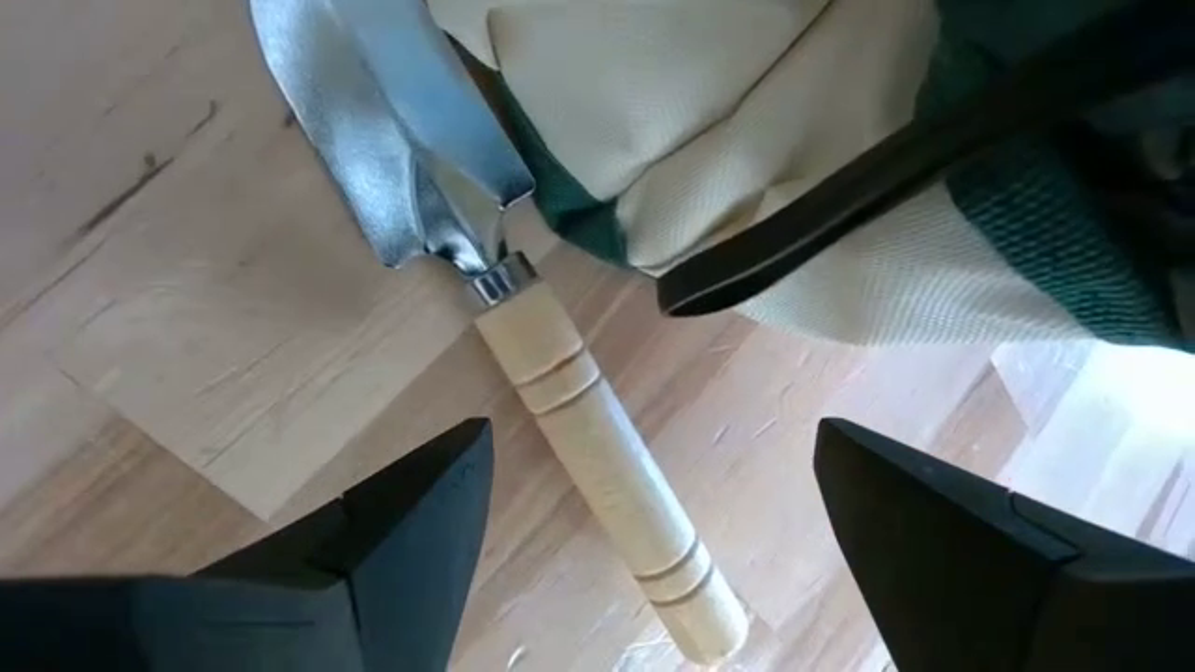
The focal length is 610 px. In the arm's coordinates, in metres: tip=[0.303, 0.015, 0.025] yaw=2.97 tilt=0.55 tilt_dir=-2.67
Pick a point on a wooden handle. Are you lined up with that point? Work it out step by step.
Wooden handle: pixel (529, 333)
Where the gripper would land: (607, 418)
Error right in the picture: about -0.016 m
Error up in the picture: about 0.018 m
Picture right, in the arm's axes = (cos(yaw), sin(yaw)) = (cos(2.97), sin(2.97)) = (-0.985, 0.171)
Picture up, in the arm's axes = (-sin(yaw), cos(yaw)) = (-0.171, -0.985)
Move = error right * picture right + error up * picture up = -0.016 * (-0.985, 0.171) + 0.018 * (-0.171, -0.985) = (0.013, -0.020) m
Target = tip + move = (0.303, 0.015) + (0.013, -0.020) = (0.316, -0.005) m
Length of the move = sqrt(0.013^2 + (-0.020)^2) = 0.024 m
Lined up (within 0.02 m)? 0.024 >= 0.02, so no
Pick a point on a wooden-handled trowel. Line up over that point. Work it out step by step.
Wooden-handled trowel: pixel (393, 112)
Where the gripper would land: (607, 418)
Error right in the picture: about -0.044 m
Error up in the picture: about 0.059 m
Picture right, in the arm's axes = (cos(yaw), sin(yaw)) = (cos(2.97), sin(2.97)) = (-0.985, 0.171)
Picture up, in the arm's axes = (-sin(yaw), cos(yaw)) = (-0.171, -0.985)
Move = error right * picture right + error up * picture up = -0.044 * (-0.985, 0.171) + 0.059 * (-0.171, -0.985) = (0.033, -0.066) m
Target = tip + move = (0.303, 0.015) + (0.033, -0.066) = (0.336, -0.051) m
Length of the move = sqrt(0.033^2 + (-0.066)^2) = 0.074 m
Lined up before the move (within 0.02 m)? 0.074 >= 0.02, so no
